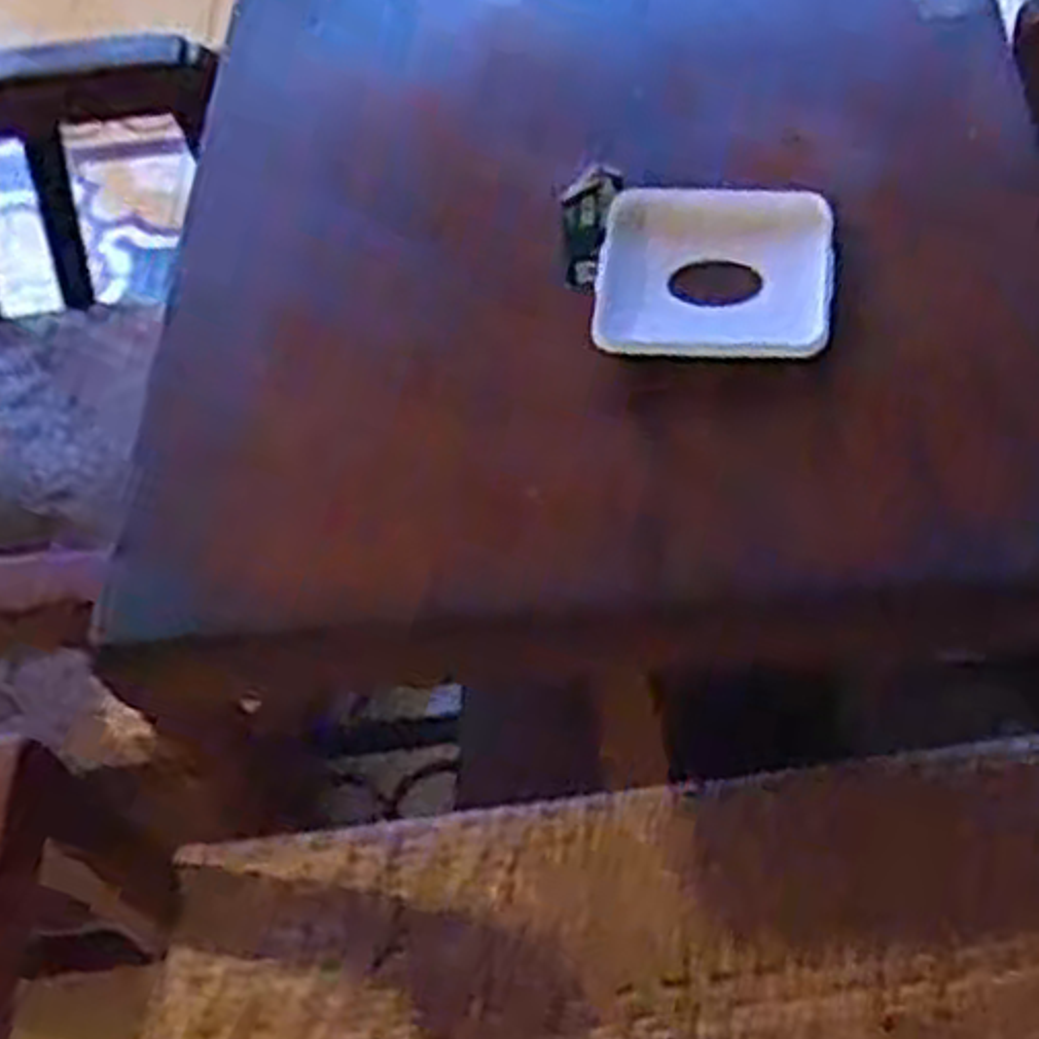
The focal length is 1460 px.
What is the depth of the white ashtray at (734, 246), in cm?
81.6
